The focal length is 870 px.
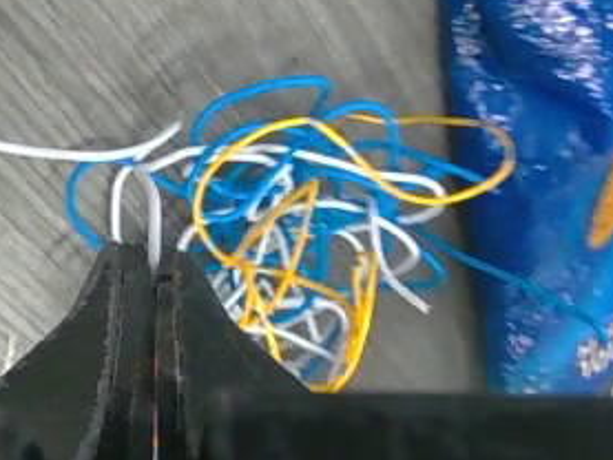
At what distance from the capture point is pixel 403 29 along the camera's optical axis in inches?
9.43

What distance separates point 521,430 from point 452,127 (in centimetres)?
22.7

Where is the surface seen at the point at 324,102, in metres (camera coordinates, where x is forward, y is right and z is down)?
(0.234, 0.004, -0.034)

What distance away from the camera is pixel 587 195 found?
26.5 cm

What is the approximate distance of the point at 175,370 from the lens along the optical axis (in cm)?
9.4

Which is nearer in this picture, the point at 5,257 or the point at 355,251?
the point at 5,257

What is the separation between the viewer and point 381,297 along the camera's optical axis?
0.276 metres

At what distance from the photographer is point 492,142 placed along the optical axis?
0.248 m

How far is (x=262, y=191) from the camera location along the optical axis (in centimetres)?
22.4

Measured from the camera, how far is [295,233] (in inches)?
9.43

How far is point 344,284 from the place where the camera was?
260 mm

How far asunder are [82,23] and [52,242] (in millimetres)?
54

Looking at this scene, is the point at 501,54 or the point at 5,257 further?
the point at 501,54

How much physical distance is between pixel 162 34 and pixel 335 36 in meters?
0.050

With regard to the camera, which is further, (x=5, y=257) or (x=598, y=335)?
(x=598, y=335)

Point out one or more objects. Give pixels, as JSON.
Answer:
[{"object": "cables", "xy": [313, 217]}]

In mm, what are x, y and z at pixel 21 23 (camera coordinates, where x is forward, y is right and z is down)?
(181, -62, -45)

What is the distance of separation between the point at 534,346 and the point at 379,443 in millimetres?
262
